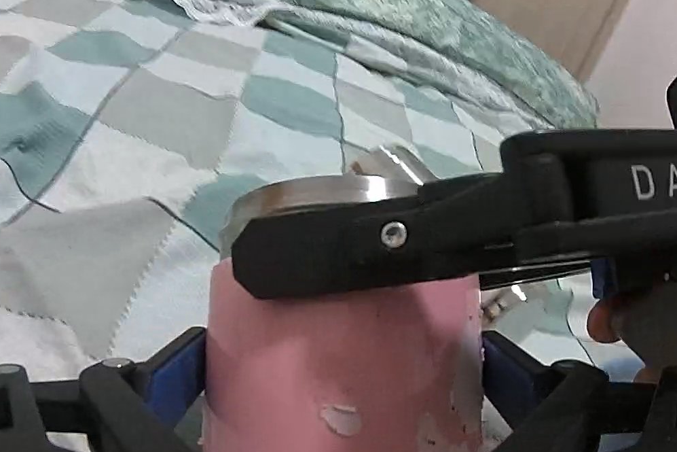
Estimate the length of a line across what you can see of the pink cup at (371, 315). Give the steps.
True size ~ 7.1 cm
Endpoints: (208, 320), (481, 313)
Size in pixels = sqrt((481 - 208)**2 + (320 - 313)**2) = 273 px
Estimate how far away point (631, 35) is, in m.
2.005
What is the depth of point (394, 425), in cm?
10.7
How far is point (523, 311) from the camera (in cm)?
33.9
